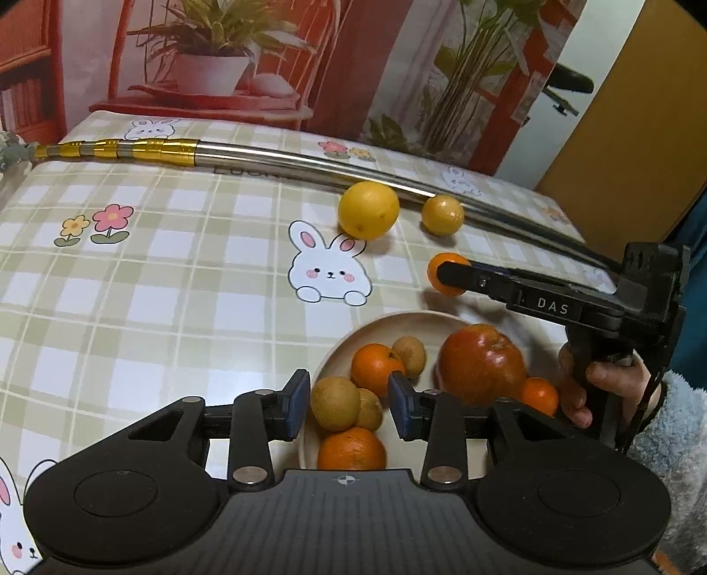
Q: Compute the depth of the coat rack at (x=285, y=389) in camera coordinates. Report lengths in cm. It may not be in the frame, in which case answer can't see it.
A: can't see it
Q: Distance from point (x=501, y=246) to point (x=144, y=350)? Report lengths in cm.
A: around 39 cm
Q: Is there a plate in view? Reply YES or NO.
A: YES
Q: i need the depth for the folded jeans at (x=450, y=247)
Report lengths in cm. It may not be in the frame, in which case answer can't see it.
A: can't see it
